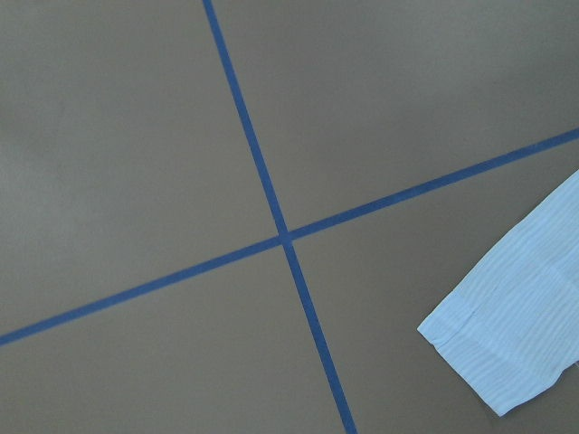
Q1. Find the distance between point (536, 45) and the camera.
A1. roughly 443 mm

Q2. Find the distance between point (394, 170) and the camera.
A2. roughly 431 mm

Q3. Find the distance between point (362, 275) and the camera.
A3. roughly 413 mm

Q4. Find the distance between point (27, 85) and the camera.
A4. roughly 487 mm

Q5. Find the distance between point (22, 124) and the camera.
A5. roughly 478 mm

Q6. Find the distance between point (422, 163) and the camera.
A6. roughly 430 mm

